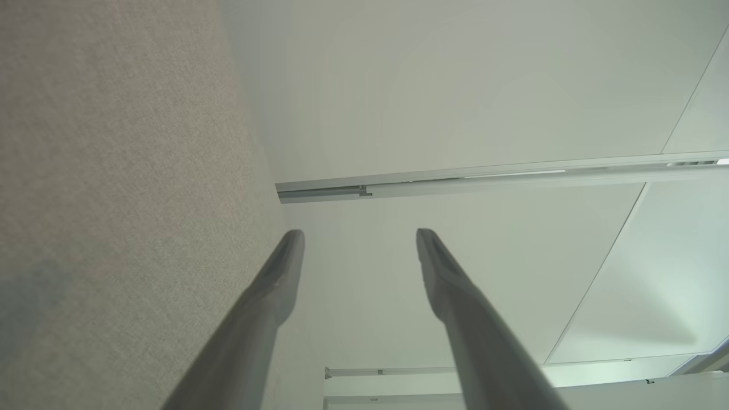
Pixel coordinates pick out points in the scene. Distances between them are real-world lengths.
distance between point [253, 176] and point [142, 396]: 0.219 m
point [142, 396] distance to camera: 0.148 m
point [253, 176] or point [68, 91] farther away: Point [253, 176]
point [592, 133] range from camera: 0.599 m
deeper object, point [450, 278] vs point [308, 70]: Point [308, 70]
depth of point [640, 106]: 0.556 m
